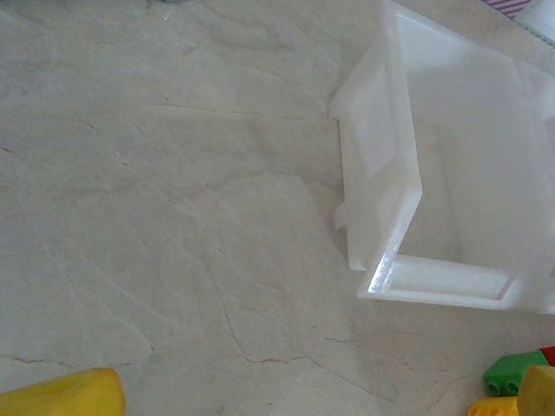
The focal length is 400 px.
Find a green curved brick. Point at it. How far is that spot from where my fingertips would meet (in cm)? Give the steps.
Where the fingertips would meet: at (319, 389), depth ≈ 9.3 cm
Green curved brick: at (505, 377), depth ≈ 25.8 cm
Ahead = object depth − fingertip depth = 25.8 − 9.3 = 16.5 cm
Right of the fingertips ≈ 12.3 cm
Down from the fingertips ≈ 5.5 cm
Distance = √(ahead² + right² + down²) = √(16.5² + 12.3² + 5.5²) = 21.3 cm
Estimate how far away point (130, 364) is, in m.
0.18
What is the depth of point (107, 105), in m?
0.22
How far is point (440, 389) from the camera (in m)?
0.25
